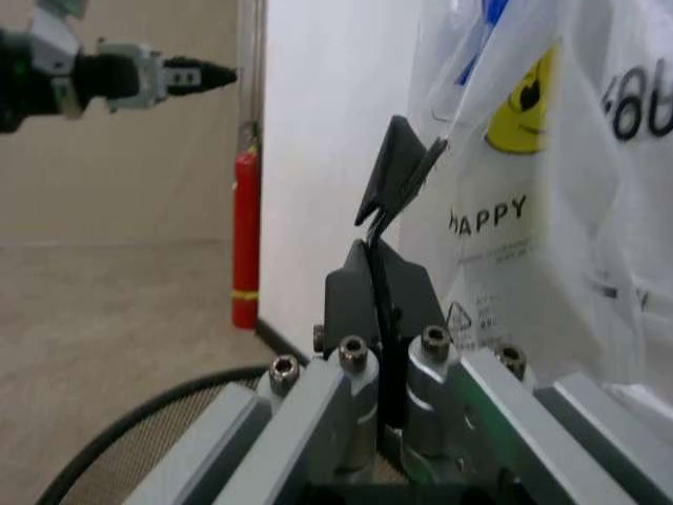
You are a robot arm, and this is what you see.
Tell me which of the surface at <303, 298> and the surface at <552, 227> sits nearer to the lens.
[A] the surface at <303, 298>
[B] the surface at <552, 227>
B
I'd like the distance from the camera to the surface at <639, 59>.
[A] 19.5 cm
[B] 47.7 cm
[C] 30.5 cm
C
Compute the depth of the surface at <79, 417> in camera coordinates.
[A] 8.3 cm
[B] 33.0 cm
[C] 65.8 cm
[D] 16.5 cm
C
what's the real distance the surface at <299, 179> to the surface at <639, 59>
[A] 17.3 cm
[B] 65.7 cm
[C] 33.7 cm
B
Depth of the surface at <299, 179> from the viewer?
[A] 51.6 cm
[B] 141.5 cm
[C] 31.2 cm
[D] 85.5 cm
D
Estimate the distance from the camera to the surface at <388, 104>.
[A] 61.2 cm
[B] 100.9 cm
A
